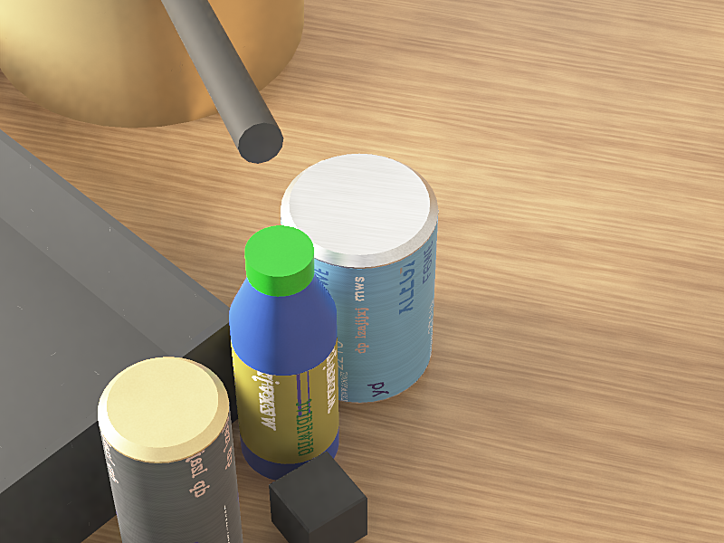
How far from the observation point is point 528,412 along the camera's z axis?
0.830 meters

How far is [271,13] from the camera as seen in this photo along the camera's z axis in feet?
3.139

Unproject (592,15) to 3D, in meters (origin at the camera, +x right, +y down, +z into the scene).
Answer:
(0.144, -0.160, 1.035)

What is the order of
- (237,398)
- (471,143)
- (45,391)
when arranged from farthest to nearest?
1. (471,143)
2. (45,391)
3. (237,398)

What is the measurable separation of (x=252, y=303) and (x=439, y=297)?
0.180 metres

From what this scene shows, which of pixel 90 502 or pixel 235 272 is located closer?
pixel 90 502

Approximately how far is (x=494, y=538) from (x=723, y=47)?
0.387m

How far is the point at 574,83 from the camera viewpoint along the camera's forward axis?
0.993 metres

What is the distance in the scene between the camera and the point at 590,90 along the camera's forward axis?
0.989 metres

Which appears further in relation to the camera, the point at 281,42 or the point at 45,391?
the point at 281,42

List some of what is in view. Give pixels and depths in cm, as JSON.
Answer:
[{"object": "block", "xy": [319, 504], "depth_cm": 75.4}]

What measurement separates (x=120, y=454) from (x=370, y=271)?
158 mm

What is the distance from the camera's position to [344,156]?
79.5cm

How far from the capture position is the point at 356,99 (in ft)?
3.229

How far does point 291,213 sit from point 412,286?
0.217 feet

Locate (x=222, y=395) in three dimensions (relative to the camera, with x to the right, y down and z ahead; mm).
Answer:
(-57, 50, 671)

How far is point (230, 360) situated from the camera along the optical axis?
791mm

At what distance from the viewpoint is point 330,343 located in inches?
29.28
